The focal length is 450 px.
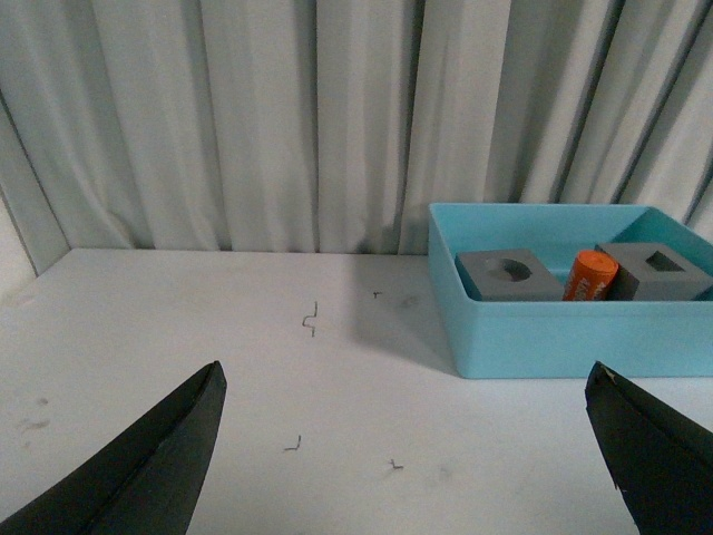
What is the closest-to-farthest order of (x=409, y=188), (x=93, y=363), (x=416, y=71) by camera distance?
(x=93, y=363) < (x=416, y=71) < (x=409, y=188)

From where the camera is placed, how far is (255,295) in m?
0.589

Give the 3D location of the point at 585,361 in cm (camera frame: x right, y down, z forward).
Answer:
(23.4, 8.9, 45.0)

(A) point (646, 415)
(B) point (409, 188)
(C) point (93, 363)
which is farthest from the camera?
(B) point (409, 188)

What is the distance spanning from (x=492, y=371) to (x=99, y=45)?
591mm

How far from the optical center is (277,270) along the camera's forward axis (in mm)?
645

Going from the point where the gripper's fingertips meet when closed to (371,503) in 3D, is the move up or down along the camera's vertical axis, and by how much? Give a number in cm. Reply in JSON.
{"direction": "down", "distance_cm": 15.9}

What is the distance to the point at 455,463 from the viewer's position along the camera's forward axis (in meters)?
0.380

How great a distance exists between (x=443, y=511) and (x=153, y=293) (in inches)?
17.54

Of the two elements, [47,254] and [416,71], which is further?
[47,254]

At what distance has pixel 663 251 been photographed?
532 mm

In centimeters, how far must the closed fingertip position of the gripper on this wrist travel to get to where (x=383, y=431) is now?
33.1

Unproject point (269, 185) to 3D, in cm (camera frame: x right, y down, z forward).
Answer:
(-12.1, -12.3, 61.8)

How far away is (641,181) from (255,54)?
53.8 centimetres

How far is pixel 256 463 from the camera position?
1.240 feet

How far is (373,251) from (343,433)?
340 mm

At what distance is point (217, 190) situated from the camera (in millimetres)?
633

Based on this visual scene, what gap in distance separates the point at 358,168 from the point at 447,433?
14.08 inches

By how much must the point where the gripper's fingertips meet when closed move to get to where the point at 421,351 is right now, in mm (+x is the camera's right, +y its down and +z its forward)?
(65, 66, 402)

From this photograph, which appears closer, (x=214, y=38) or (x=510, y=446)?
(x=510, y=446)

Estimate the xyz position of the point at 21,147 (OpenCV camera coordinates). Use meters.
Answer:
(-0.447, -0.169, 0.588)

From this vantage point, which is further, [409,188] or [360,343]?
[409,188]

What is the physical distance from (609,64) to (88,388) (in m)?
0.696

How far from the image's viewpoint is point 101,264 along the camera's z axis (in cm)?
65.0

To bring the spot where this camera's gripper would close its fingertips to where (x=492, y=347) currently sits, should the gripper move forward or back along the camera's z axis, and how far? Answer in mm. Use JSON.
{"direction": "forward", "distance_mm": 333}

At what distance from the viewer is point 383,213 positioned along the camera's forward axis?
64.8 centimetres

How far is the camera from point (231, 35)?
51.1 centimetres
